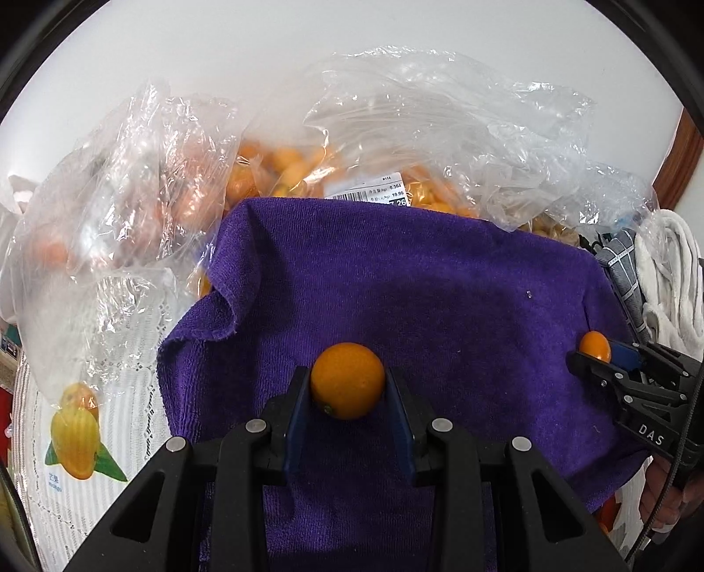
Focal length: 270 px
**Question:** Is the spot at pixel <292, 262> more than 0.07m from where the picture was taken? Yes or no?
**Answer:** Yes.

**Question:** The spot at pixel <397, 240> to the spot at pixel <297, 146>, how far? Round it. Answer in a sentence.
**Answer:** The Euclidean distance from the spot at pixel <397, 240> to the spot at pixel <297, 146> measures 0.10m.

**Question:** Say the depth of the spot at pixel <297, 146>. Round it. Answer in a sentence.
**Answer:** The z-distance from the camera to the spot at pixel <297, 146> is 0.16m.

